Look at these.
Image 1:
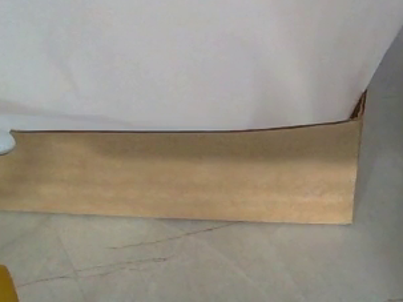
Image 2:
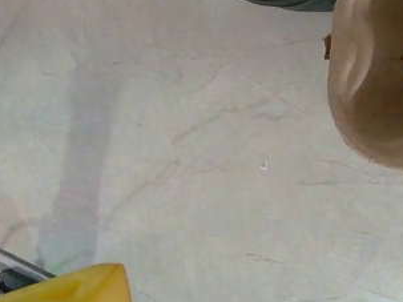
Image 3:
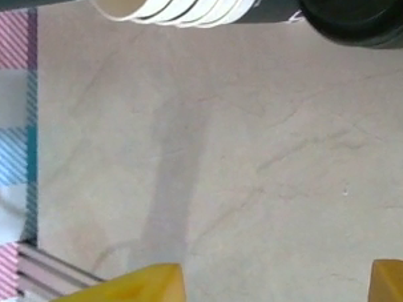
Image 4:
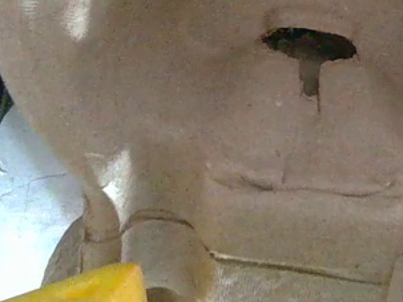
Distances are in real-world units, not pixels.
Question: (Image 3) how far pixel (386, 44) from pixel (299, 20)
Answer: ~12.1 centimetres

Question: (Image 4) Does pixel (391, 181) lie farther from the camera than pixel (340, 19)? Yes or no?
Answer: No

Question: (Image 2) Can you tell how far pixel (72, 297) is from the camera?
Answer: ~8.3 centimetres

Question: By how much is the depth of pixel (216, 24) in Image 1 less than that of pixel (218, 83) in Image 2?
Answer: 22.2 centimetres

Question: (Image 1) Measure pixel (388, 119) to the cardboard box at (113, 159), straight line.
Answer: ~10.4 centimetres

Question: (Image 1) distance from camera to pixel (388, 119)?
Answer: ~19.0 centimetres

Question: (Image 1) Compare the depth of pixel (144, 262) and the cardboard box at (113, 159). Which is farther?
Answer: Pixel (144, 262)

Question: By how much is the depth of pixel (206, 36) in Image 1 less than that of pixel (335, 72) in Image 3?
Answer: 22.8 centimetres

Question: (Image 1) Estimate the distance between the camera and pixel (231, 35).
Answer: ~17.9 centimetres

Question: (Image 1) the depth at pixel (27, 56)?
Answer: ~18.4 centimetres

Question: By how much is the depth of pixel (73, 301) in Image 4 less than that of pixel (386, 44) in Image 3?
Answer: 24.0 centimetres

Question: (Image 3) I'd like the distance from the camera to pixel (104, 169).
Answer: ~66.7 centimetres

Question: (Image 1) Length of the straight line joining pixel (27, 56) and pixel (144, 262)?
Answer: ~8.0 centimetres

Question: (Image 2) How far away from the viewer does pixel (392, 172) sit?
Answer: ~32.0 centimetres

